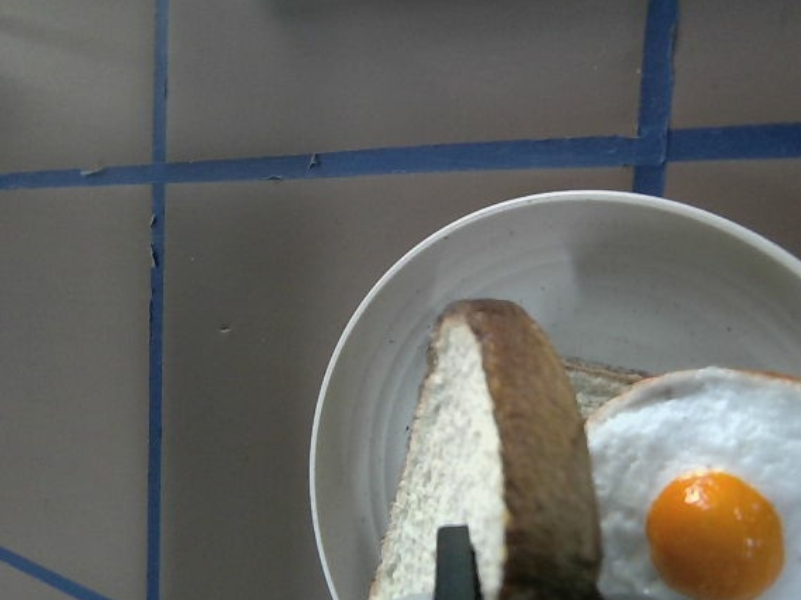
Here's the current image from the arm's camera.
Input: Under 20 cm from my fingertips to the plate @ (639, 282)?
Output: Yep
